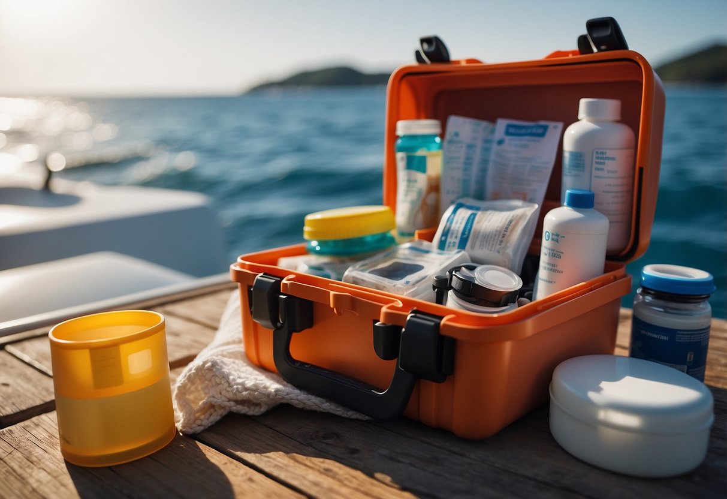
**The white round container at (630, 414) or the white knitted towel, farther from camera? Return JSON.**
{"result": "white knitted towel"}

**The open case lid at (536, 104) is how far from the camera, in centimeters? Return JSON.**
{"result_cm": 75.0}

**Width of the yellow plastic cup please. Answer in centimeters. Return JSON.**
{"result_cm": 7.5}

**Need the white round container at (630, 414)'s length. Answer in centimeters. Return JSON.**
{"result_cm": 10.1}

**Give the depth of the yellow plastic cup relative to the camera. Answer in centimeters. Return JSON.**
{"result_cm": 51.5}

**what's the real distance the open case lid at (536, 104) to the yellow plastic cup at (112, 387)
Answer in centimeters. Return JSON.**
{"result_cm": 45.4}

